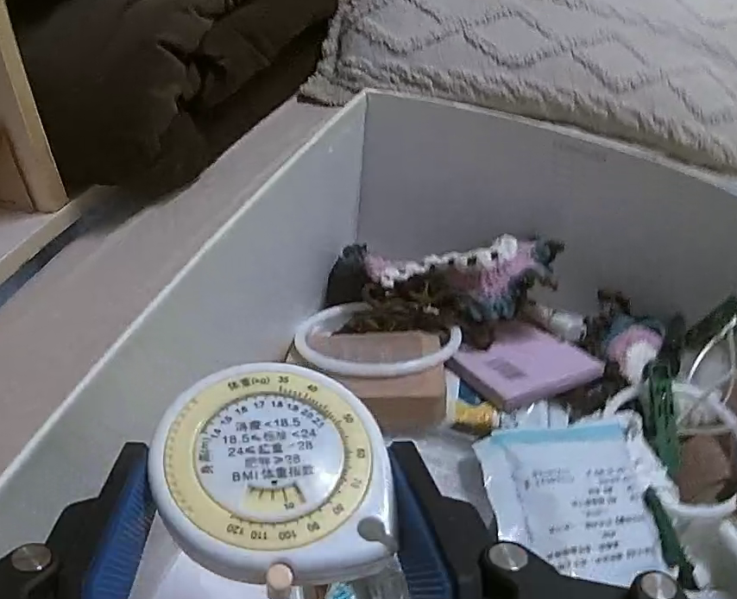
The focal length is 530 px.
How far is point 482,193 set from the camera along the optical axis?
1.005 ft

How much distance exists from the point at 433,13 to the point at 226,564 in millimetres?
656

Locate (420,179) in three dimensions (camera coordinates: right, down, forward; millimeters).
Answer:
(33, -71, 313)

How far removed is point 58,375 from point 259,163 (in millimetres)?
292

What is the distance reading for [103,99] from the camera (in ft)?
1.173

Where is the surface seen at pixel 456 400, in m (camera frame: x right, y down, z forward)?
(0.041, 0.045, 0.237)

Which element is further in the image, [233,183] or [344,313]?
[233,183]

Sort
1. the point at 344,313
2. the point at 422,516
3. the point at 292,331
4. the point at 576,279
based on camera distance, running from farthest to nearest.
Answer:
the point at 576,279 > the point at 344,313 > the point at 292,331 > the point at 422,516

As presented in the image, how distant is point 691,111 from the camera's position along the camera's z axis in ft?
1.836

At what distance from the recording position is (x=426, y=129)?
29.6 cm

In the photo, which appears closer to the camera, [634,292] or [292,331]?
[292,331]

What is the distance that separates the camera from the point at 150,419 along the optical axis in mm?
142

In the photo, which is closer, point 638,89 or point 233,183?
point 233,183

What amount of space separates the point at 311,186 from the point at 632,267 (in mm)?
202

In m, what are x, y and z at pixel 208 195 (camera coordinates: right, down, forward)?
(-0.138, -0.093, 0.446)

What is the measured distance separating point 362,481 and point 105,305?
28.8 cm

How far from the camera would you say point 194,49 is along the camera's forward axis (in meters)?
0.395

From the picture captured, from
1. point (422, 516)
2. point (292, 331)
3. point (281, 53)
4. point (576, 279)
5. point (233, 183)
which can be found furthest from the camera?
point (281, 53)

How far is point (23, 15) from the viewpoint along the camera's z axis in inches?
15.72

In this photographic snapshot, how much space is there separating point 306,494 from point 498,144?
0.242m

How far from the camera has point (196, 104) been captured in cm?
42.5

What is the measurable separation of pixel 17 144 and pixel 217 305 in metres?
0.310

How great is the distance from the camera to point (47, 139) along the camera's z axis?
13.88 inches
